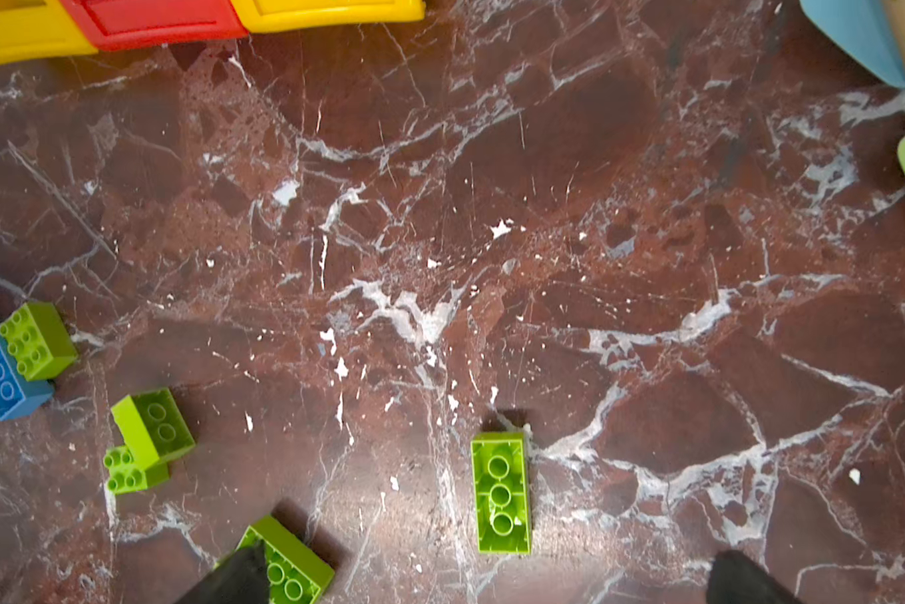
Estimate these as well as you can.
sideways offset of the blue lego at pixel <16, 397> from fingertips (inches; use signs: + is right) = -14
the green lego at pixel <504, 530> side relative to gripper (left/right) = right
the small green brick at pixel <149, 421> distance (gripper tips) (inches) = 13
fingertip advance needed to reach the green lego at pixel <504, 530> (inches) = 5
